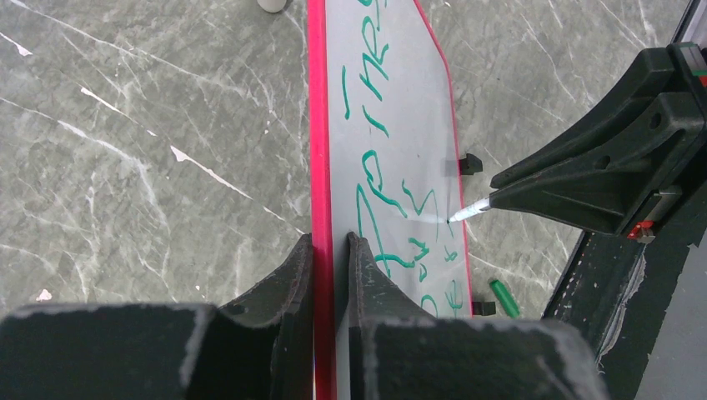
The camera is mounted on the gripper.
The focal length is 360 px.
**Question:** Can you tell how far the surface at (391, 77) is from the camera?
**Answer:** 8.4in

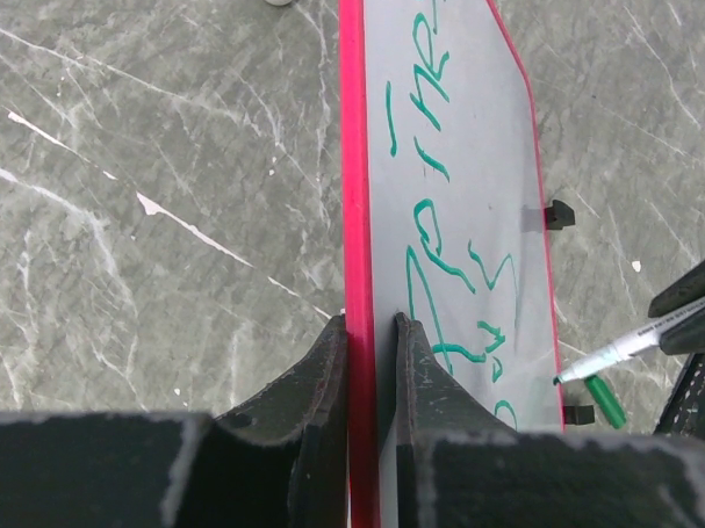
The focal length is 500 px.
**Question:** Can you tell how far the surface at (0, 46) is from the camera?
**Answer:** 15.8in

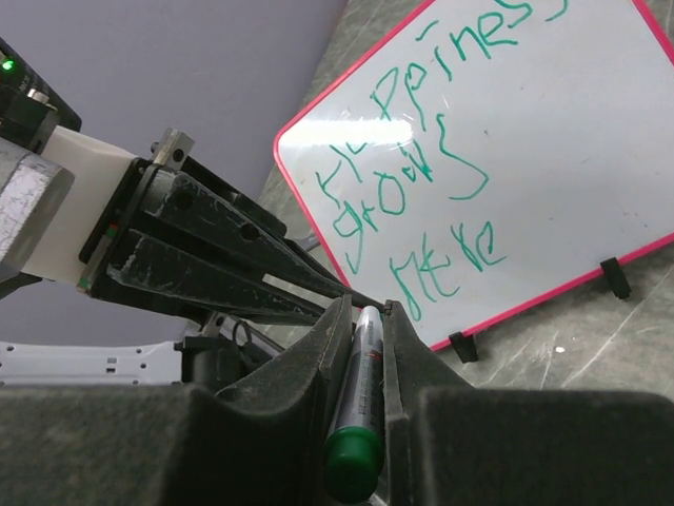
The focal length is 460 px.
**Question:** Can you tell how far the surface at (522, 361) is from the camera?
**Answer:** 15.9in

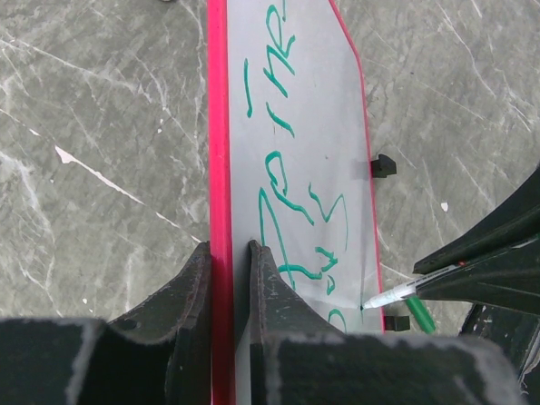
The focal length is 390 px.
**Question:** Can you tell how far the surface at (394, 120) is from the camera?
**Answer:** 16.9in

